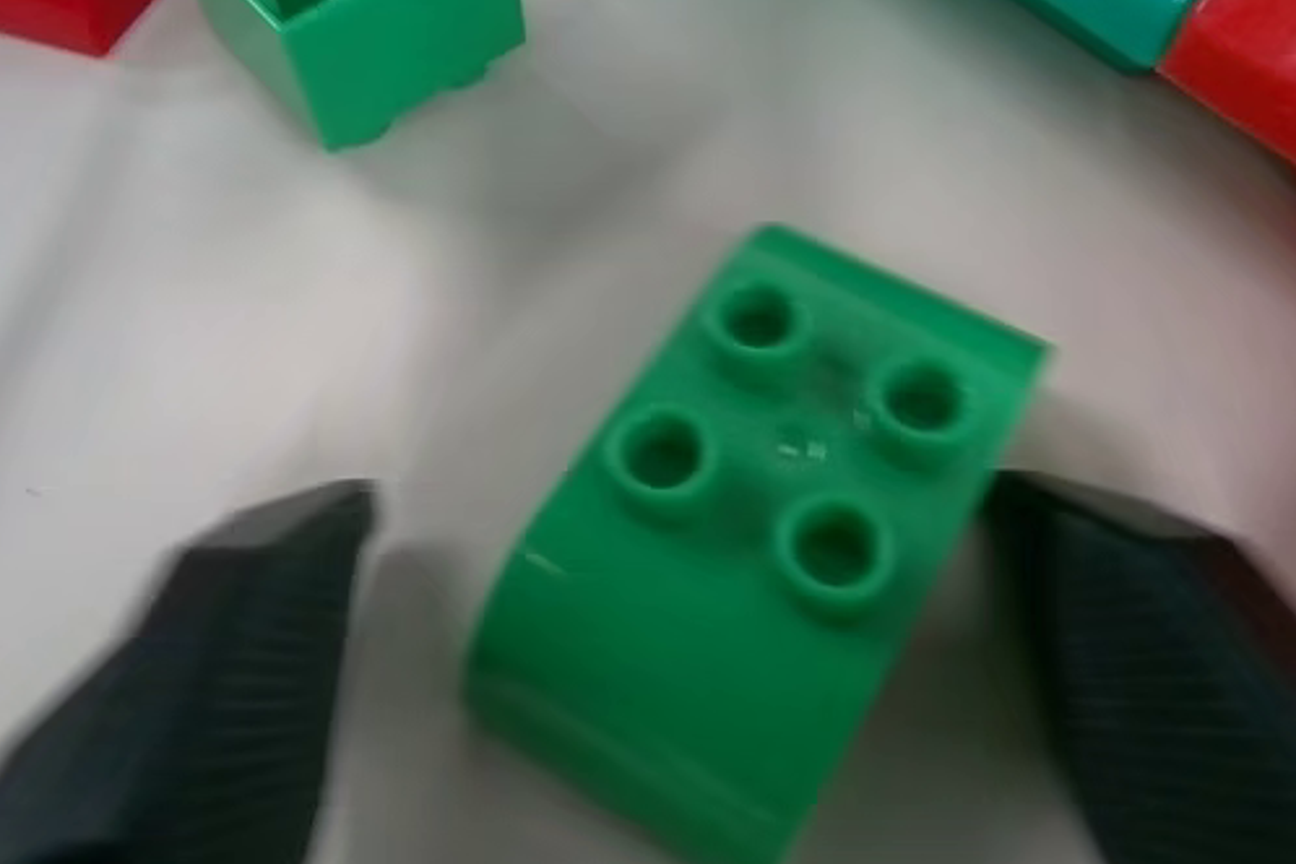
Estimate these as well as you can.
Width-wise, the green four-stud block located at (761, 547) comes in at 3.0 centimetres.
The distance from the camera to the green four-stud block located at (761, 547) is 8.1 centimetres.
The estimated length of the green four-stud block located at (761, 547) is 5.3 centimetres.
